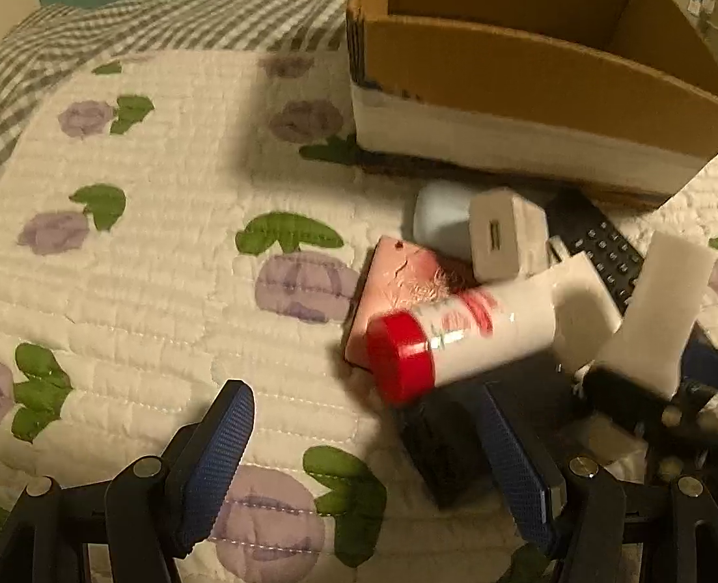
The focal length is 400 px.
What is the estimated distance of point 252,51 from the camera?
27.6cm

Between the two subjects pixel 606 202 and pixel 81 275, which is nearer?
pixel 81 275

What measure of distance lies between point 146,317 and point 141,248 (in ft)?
0.13

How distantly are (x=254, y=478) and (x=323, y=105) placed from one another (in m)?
0.23

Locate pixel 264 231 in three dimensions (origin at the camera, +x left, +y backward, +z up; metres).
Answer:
(0.047, -0.195, 0.030)

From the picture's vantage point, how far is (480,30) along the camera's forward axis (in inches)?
4.89

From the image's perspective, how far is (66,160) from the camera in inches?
7.64

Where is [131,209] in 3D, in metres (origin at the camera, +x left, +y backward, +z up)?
(0.121, -0.186, 0.043)

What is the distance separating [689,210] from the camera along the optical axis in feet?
0.71

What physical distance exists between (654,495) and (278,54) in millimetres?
345

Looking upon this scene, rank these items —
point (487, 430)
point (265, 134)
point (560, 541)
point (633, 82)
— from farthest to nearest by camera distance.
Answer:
point (265, 134) > point (633, 82) > point (487, 430) > point (560, 541)

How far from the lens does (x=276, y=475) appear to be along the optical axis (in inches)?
5.10

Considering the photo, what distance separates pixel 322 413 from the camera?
14.9 centimetres

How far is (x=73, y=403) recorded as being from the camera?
0.12 m

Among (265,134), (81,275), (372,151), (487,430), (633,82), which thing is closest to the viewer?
(487,430)

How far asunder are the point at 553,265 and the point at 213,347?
0.549ft

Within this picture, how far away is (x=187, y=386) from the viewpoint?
0.14m

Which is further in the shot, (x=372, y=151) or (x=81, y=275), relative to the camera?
(x=372, y=151)

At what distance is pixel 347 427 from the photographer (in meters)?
0.15

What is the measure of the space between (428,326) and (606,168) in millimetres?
142

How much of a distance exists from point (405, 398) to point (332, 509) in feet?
0.16

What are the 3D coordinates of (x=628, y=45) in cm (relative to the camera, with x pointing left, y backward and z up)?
(-22.3, -22.8, 20.2)

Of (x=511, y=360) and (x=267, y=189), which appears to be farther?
(x=267, y=189)
